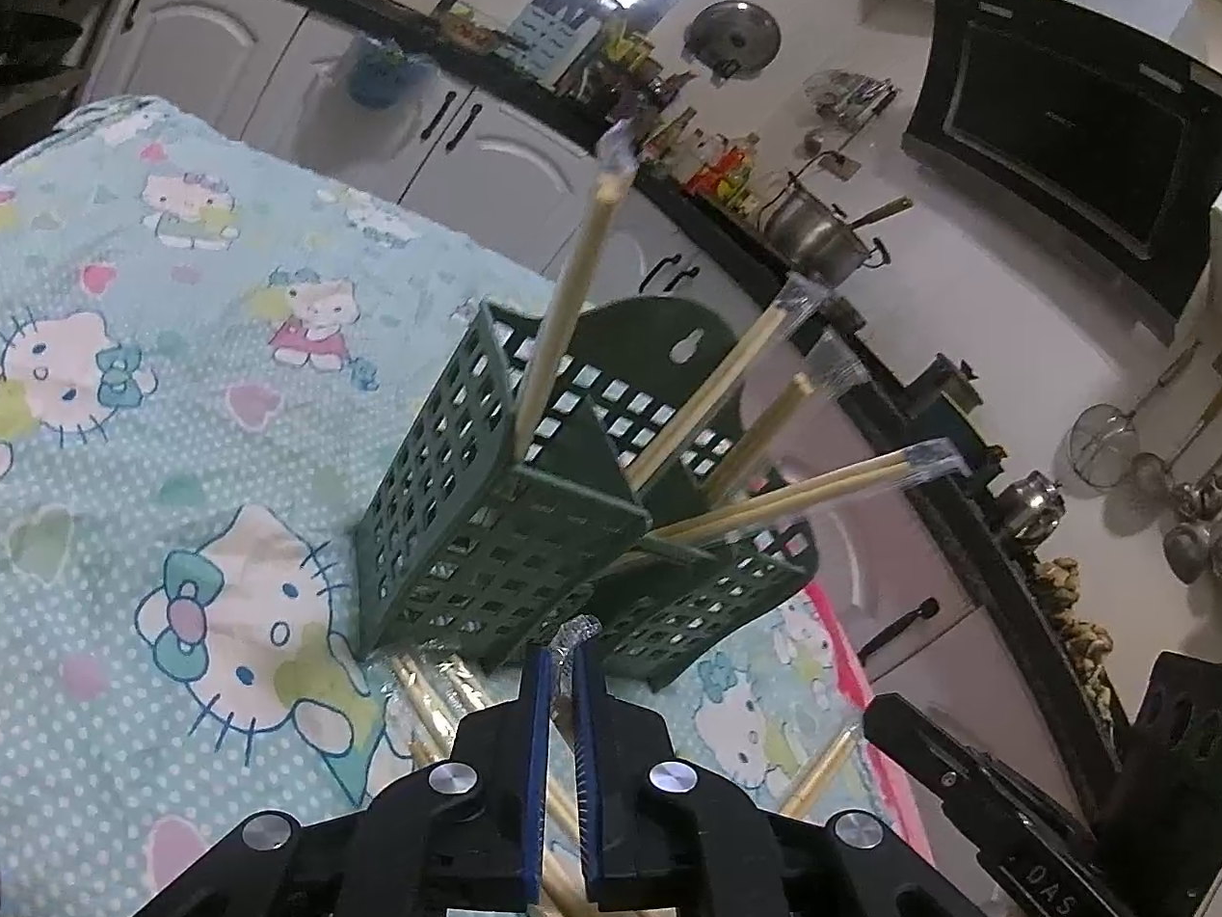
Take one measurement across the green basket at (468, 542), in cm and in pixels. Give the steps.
Actual size ≈ 13.0 cm
Edges: (357, 636), (580, 402)
Size in pixels = √((580 - 357)² + (636 - 402)²) = 323 px
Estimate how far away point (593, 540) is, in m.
0.200
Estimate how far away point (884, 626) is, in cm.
58.6
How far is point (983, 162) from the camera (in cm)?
90.4
